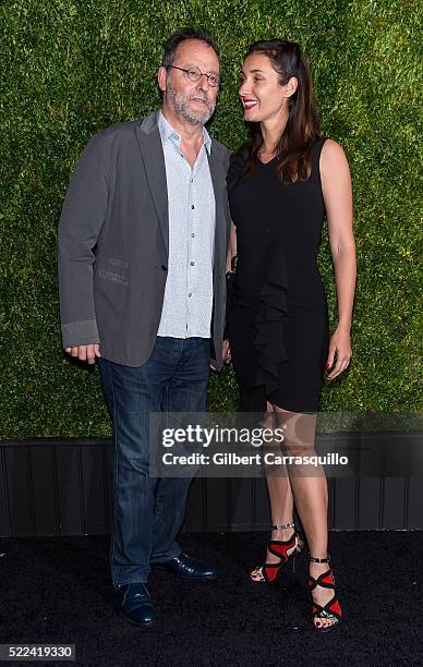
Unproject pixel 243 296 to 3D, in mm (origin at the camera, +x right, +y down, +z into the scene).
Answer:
(111, -126, 2537)

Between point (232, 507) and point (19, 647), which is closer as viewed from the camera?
point (19, 647)

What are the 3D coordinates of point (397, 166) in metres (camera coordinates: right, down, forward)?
(0.75, -0.68, 2.98)

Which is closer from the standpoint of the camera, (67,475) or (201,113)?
(201,113)

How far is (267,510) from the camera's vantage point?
3.25 m

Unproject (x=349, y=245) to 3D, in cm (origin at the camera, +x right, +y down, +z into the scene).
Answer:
(45, -29, 241)

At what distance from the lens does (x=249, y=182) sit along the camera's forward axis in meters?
2.46

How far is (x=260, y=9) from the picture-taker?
9.39 ft

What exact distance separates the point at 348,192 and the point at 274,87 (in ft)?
1.38

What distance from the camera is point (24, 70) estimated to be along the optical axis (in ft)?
9.41

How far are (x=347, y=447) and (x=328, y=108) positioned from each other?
4.70ft

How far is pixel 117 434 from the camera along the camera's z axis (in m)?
2.58

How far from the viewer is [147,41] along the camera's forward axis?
2.88 meters

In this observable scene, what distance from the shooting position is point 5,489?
3.18 metres

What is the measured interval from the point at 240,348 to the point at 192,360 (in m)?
0.19

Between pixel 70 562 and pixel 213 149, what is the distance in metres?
1.74

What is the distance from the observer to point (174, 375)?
2670mm

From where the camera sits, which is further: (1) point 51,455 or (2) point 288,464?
(1) point 51,455

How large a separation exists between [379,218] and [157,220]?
107cm

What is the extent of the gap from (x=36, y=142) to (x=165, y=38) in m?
0.65

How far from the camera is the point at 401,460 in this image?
10.6 ft
